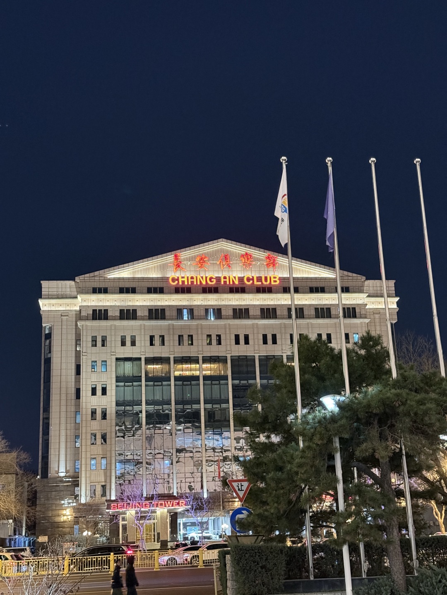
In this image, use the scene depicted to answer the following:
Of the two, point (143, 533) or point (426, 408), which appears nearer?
point (426, 408)

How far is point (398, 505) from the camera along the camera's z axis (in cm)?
2181

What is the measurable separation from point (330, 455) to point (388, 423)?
9.38 feet

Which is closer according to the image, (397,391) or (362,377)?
(397,391)

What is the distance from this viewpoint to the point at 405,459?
2103 centimetres

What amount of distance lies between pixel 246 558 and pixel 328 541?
2.70 metres

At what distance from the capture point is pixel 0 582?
3447cm

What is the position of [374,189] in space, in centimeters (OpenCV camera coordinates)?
(576, -415, 2606)

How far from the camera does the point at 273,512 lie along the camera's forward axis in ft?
67.1

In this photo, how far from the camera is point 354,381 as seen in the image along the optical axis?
25.1m

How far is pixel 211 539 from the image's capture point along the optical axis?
77.9 m

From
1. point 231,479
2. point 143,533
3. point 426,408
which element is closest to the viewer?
point 426,408

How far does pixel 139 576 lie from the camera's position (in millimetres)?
35750

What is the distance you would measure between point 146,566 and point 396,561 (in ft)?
86.6

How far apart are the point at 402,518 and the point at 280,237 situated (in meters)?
11.0

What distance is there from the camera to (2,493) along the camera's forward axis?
204ft

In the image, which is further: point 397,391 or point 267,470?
point 267,470

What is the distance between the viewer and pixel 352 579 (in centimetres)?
2012

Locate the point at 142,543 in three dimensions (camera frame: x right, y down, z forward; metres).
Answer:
(-7.54, 22.80, 63.28)

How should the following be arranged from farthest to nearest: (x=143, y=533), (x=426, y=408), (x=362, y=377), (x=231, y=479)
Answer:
(x=143, y=533) → (x=362, y=377) → (x=231, y=479) → (x=426, y=408)

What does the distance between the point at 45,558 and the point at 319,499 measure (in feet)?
58.7

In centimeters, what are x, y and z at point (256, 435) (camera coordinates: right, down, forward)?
(123, 517, 2550)

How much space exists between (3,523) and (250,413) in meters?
59.6
